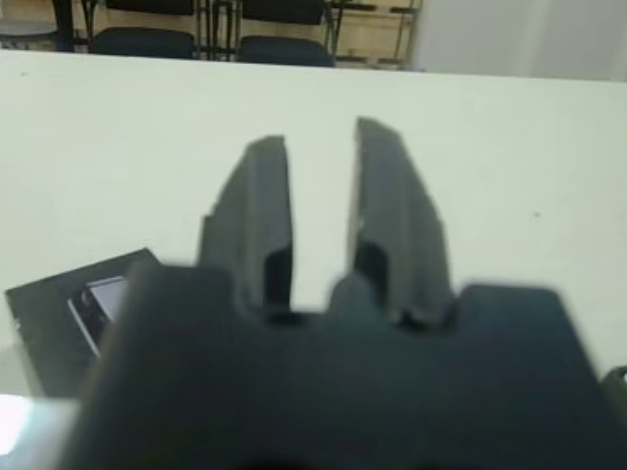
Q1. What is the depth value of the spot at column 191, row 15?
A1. It's about 2.213 meters away.

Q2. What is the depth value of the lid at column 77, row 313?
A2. It's about 0.196 meters away.

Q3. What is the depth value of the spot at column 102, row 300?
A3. It's about 0.203 meters away.

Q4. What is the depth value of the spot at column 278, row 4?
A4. It's about 2.246 meters away.

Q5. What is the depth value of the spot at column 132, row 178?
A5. It's about 0.348 meters away.

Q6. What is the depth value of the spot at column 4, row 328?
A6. It's about 0.223 meters away.

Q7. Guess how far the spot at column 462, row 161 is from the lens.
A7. That's 0.421 meters.

